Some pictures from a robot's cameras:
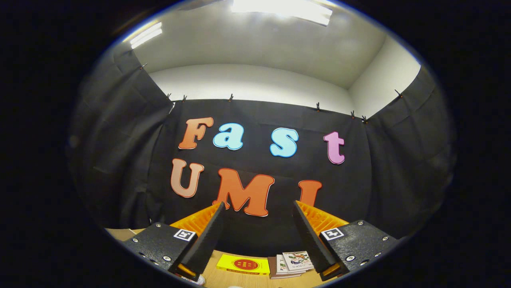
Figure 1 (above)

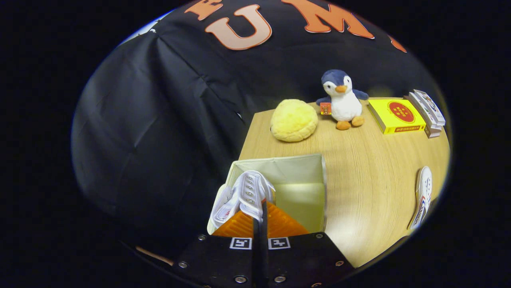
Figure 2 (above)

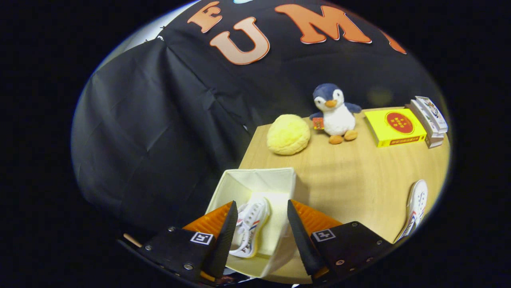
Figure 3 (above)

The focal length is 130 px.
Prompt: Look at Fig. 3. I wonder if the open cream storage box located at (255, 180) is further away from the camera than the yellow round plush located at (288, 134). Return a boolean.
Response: False

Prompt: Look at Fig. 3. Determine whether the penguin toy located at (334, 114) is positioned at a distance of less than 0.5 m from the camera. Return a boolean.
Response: True

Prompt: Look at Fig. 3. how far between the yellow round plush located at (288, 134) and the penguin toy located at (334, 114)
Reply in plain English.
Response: The vector from the yellow round plush located at (288, 134) to the penguin toy located at (334, 114) has a length of 0.173 m.

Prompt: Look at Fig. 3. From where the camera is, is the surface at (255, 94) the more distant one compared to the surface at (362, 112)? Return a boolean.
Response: True

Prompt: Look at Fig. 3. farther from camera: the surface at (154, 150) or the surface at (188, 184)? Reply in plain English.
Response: Looking at the surface at (154, 150) and the surface at (188, 184), the one further back is the surface at (188, 184).

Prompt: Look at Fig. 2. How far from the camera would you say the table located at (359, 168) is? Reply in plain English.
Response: The photo places the table located at (359, 168) at a depth of 0.288 m.

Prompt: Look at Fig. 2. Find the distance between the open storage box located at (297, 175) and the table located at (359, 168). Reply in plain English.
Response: As the crow flies, the open storage box located at (297, 175) to the table located at (359, 168) is 0.193 m.

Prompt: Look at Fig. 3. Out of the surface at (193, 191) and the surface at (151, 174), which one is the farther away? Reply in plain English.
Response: Of the two, the surface at (193, 191) and the surface at (151, 174), the farther is the surface at (193, 191).

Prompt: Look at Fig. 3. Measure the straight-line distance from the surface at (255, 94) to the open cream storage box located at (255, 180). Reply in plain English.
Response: Straight-line distance, the surface at (255, 94) to the open cream storage box located at (255, 180): 0.644 m.

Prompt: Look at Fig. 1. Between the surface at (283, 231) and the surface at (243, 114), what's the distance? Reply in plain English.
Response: A straight line from the surface at (283, 231) to the surface at (243, 114) would be 0.993 m long.

